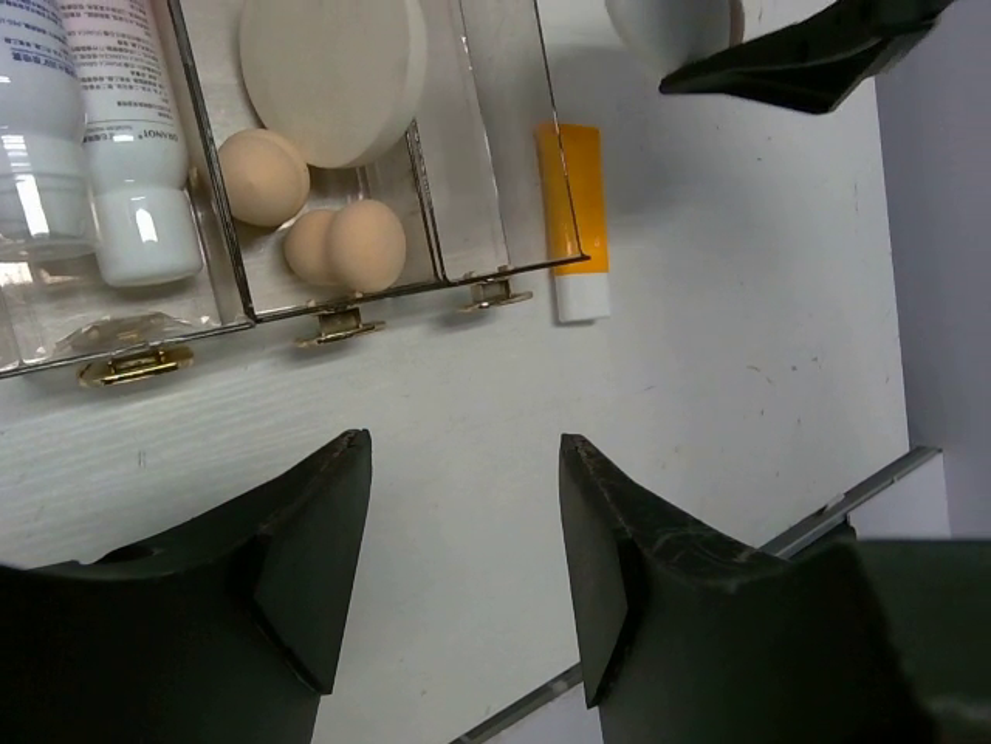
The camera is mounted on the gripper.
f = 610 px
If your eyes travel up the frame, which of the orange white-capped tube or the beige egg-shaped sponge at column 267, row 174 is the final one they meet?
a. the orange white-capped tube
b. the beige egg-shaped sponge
b
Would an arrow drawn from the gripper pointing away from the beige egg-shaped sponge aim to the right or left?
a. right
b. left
a
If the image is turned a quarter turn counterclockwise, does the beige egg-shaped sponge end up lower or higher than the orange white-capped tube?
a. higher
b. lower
b
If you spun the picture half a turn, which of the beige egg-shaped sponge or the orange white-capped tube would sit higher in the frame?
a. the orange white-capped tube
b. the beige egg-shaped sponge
a
